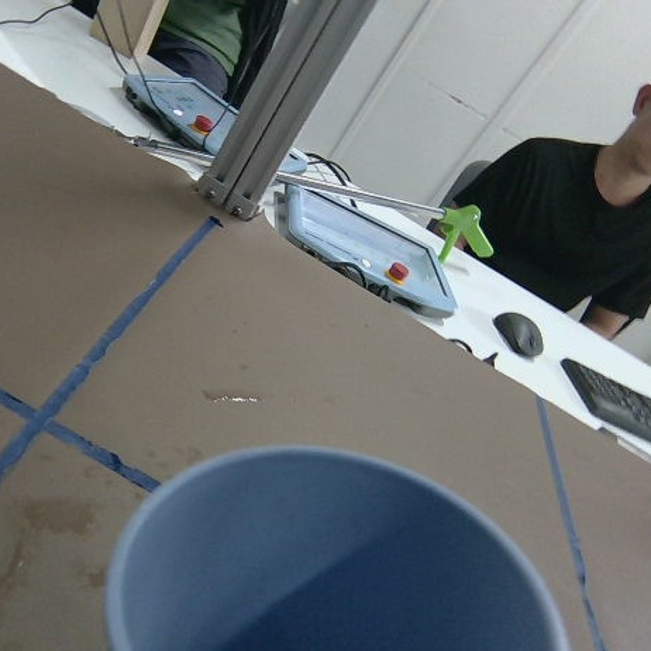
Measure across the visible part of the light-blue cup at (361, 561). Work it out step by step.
Physical span ≈ 9.6 cm
Endpoints: (112, 561), (529, 561)
Span in pixels = 529 - 112 = 417 px
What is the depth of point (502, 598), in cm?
15.2
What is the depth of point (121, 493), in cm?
34.8
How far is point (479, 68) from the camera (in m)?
2.26
